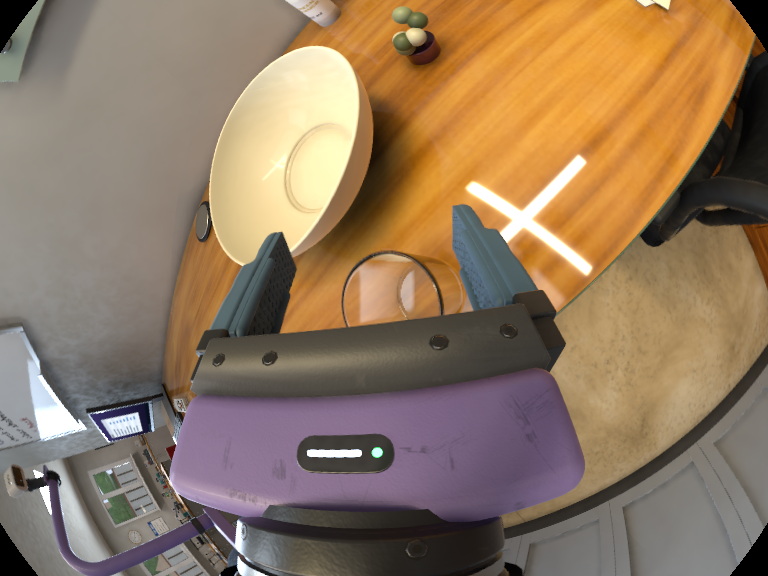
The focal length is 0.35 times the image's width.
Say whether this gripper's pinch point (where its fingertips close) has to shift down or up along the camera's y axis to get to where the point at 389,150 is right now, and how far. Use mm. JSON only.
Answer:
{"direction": "up", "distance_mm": 123}

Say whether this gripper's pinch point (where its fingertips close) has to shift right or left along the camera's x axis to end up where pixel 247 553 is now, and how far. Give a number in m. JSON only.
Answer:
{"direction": "left", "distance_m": 0.016}

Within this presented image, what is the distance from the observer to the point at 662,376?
1.991 ft

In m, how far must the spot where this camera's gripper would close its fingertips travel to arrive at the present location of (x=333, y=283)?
0.185

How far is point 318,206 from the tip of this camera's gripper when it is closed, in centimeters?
19.6

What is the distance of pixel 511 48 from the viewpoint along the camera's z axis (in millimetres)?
187

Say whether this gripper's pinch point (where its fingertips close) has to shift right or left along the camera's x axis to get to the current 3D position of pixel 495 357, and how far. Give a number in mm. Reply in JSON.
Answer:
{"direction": "right", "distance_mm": 34}

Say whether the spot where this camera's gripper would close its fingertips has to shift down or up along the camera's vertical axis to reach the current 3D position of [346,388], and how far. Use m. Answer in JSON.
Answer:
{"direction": "down", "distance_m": 0.050}

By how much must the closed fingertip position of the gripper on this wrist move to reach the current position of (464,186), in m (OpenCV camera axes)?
(0.085, -0.068, 0.088)

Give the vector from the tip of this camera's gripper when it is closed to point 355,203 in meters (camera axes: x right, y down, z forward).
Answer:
(-0.024, -0.069, 0.150)

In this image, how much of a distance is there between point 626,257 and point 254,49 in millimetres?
1194

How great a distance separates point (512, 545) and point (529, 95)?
1640 millimetres

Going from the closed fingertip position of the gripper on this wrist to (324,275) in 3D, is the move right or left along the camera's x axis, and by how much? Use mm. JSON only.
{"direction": "left", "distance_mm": 66}

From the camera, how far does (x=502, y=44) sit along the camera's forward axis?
19.0 cm

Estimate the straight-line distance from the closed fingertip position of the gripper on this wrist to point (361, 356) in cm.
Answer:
9.9

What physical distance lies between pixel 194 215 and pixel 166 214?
3.01 inches

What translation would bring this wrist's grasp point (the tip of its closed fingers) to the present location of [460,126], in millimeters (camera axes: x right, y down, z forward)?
(85, -134, 81)

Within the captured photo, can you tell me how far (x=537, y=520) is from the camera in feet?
2.773

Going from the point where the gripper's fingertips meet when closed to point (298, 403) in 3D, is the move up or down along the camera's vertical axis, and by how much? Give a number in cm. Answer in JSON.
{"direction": "down", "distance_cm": 5.4}

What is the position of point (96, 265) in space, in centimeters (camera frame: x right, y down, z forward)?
(-68.3, -5.3, 38.1)
